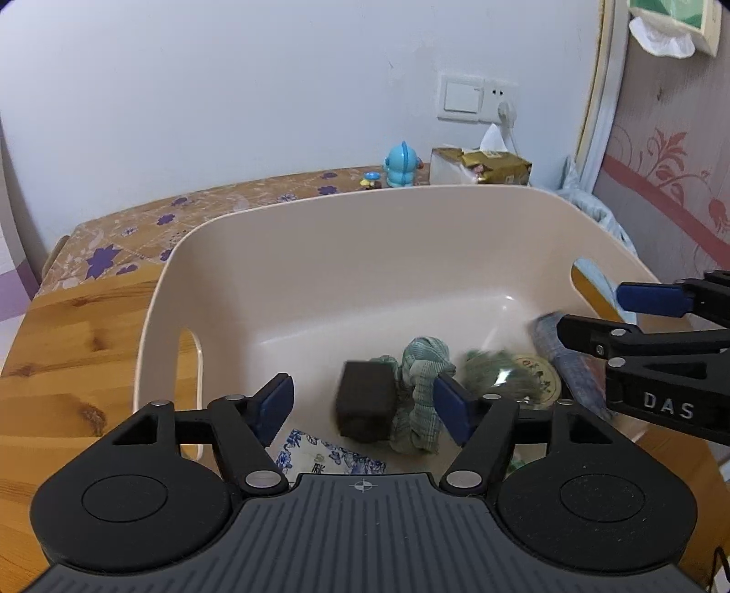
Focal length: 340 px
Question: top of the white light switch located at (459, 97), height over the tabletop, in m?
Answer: 0.148 m

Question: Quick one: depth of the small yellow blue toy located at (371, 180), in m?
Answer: 0.476 m

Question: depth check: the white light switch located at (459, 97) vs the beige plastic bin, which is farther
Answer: The white light switch

